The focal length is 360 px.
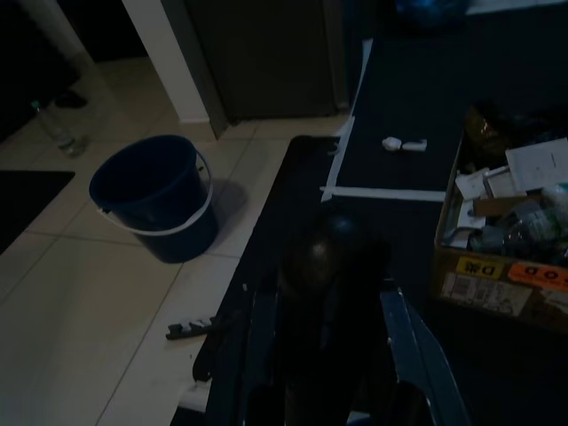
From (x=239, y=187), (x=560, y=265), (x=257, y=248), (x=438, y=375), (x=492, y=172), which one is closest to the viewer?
(x=438, y=375)

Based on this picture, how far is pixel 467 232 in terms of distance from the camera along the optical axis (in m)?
0.684

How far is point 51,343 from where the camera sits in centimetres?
84.0

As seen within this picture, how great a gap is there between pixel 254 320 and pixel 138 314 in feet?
2.831

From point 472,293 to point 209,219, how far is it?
608 mm

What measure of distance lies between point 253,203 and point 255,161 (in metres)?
0.188

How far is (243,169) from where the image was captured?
1124 millimetres

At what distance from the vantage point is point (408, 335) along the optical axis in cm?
7.1

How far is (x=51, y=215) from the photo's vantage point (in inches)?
46.37

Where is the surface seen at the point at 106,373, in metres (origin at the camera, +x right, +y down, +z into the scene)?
(-0.379, 0.338, 0.761)

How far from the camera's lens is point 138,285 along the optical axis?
89.8 cm

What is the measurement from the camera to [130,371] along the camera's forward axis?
0.750m

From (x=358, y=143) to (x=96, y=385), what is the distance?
0.909m

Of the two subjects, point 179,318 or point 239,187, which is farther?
point 239,187

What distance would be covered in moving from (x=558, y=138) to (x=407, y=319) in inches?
32.37

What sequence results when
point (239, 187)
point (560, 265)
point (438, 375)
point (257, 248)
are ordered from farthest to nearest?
1. point (239, 187)
2. point (257, 248)
3. point (560, 265)
4. point (438, 375)

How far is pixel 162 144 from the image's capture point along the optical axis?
0.902 m

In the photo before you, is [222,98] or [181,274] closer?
[181,274]

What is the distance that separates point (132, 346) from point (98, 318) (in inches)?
5.38

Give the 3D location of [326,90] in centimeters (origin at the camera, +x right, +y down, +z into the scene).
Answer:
(13.8, -40.3, 114.3)

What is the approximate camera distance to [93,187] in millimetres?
810

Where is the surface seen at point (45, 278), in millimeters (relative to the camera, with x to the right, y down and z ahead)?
(-654, 173, 981)
